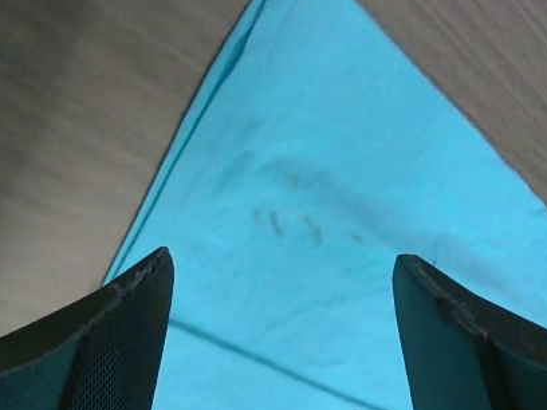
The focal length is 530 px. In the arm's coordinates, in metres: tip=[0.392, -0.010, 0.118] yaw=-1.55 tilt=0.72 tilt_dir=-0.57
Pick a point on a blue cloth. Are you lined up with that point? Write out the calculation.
Blue cloth: pixel (319, 160)
Where the gripper would land if lowered vertically: (187, 175)
Gap right in the picture ~ 0.068 m
Gap up in the picture ~ 0.001 m
Picture right, in the arm's axes = (cos(yaw), sin(yaw)) = (cos(-1.55), sin(-1.55)) = (0.021, -1.000)
Picture up, in the arm's axes = (-sin(yaw), cos(yaw)) = (1.000, 0.021)
Move = gap right * picture right + gap up * picture up = 0.068 * (0.021, -1.000) + 0.001 * (1.000, 0.021) = (0.002, -0.068) m
Target = tip + move = (0.392, -0.010) + (0.002, -0.068) = (0.394, -0.078) m
Distance to move = sqrt(0.002**2 + (-0.068)**2) = 0.068 m
Lined up (within 0.02 m)? 0.068 >= 0.02, so no
